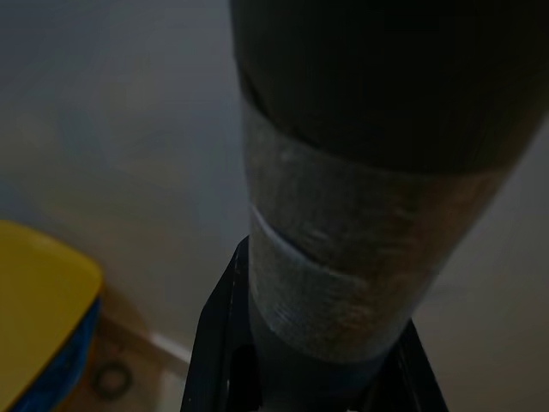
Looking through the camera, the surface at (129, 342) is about 0.78 m away.
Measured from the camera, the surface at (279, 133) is 0.04 m away.
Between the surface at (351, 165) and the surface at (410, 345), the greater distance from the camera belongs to the surface at (410, 345).
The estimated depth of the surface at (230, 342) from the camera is 0.07 m.
